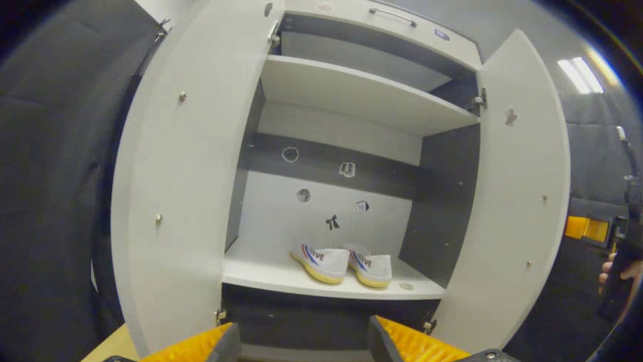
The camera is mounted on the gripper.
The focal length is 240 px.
Q: What's the distance to the spot at pixel 399,43 from the camera position? A rough figure will do. Tell me briefly.
A: Maybe 0.48 m.
Q: What's the distance to the spot at pixel 228,85 from the camera position? A rough figure will do. Tell me briefly.
A: Maybe 0.24 m.
Q: What's the distance to the shoe cabinet at 346,162 from the camera position? A rough figure will do. Tell me briefly.
A: Maybe 0.68 m.
Q: What's the distance to the spot at pixel 138,297 from the camera position? A rough figure will do. Tell me briefly.
A: Maybe 0.10 m.
Q: What's the distance to the spot at pixel 206,274 from the camera position? A rough figure will do. Tell me briefly.
A: Maybe 0.27 m.
Q: What's the distance to the spot at pixel 229,167 from the camera position? A rough figure will do. Tell me briefly.
A: Maybe 0.33 m.
Q: what's the real distance the shoe cabinet at 346,162 to the spot at pixel 243,300
A rough figure will do. Tell me briefly.
A: My estimate is 0.54 m.
Q: Depth to the spot at pixel 243,300, please. A rough figure will do. Tell me briefly.
A: 0.55 m.
